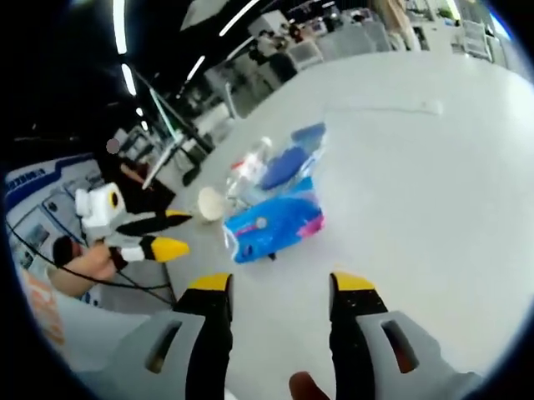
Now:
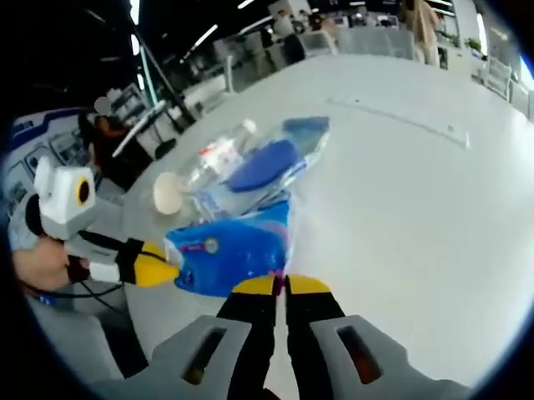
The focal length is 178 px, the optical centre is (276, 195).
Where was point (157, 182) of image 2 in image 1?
[199, 196]
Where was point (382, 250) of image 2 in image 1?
[381, 201]
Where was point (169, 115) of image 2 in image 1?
[183, 149]
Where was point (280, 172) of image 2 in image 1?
[298, 167]
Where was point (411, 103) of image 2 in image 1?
[390, 92]
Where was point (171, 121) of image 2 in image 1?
[185, 154]
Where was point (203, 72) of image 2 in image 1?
[201, 103]
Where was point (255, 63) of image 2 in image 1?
[250, 86]
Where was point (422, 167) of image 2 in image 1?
[402, 140]
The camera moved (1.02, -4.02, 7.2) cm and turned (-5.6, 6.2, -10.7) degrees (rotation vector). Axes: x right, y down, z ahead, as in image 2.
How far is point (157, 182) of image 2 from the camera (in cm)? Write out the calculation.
In image 1: (199, 196)
Lens distortion: too large to triangulate
Depth by eye ≈ 23.7 cm
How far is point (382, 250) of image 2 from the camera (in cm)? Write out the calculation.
In image 1: (381, 201)
Lens distortion: too large to triangulate
Depth by eye ≈ 13.5 cm
